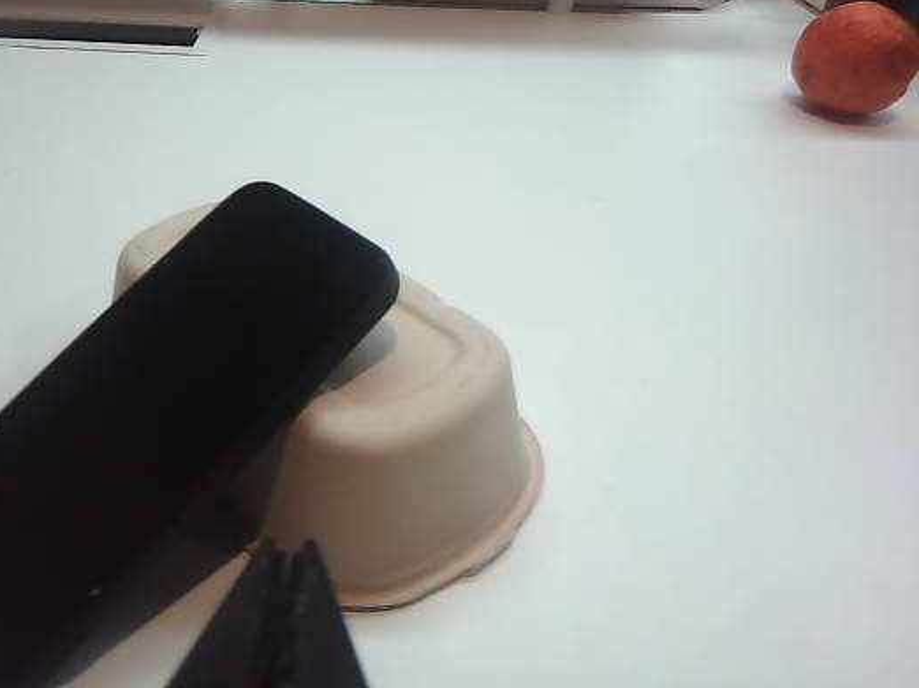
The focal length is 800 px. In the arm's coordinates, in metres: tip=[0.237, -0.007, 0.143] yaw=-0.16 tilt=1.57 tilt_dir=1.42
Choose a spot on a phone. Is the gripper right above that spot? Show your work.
Phone: pixel (154, 433)
Where the gripper would land: below the image
Gap right in the image ≈ -0.052 m
Gap up in the image ≈ 0.110 m
Image right, in the arm's axes = (cos(yaw), sin(yaw)) = (cos(-0.16), sin(-0.16)) = (0.987, -0.159)
Image up, in the arm's axes = (-sin(yaw), cos(yaw)) = (0.159, 0.987)
Move = gap right * image right + gap up * image up = -0.052 * (0.987, -0.159) + 0.110 * (0.159, 0.987) = (-0.034, 0.117) m
New position = tip + move = (0.237, -0.007) + (-0.034, 0.117) = (0.203, 0.110) m
Distance to move = sqrt((-0.034)^2 + 0.117^2) = 0.122 m
Lined up (within 0.02 m)? 0.122 >= 0.02, so no
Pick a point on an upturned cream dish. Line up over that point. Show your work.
Upturned cream dish: pixel (416, 460)
Where the gripper would land: below the image
Gap right in the image ≈ 0.024 m
Gap up in the image ≈ 0.106 m
Image right, in the arm's axes = (cos(yaw), sin(yaw)) = (cos(-0.16), sin(-0.16)) = (0.987, -0.159)
Image up, in the arm's axes = (-sin(yaw), cos(yaw)) = (0.159, 0.987)
Move = gap right * image right + gap up * image up = 0.024 * (0.987, -0.159) + 0.106 * (0.159, 0.987) = (0.041, 0.101) m
New position = tip + move = (0.237, -0.007) + (0.041, 0.101) = (0.278, 0.094) m
Distance to move = sqrt(0.041^2 + 0.101^2) = 0.109 m
Lined up before the move (within 0.02 m)? 0.109 >= 0.02, so no
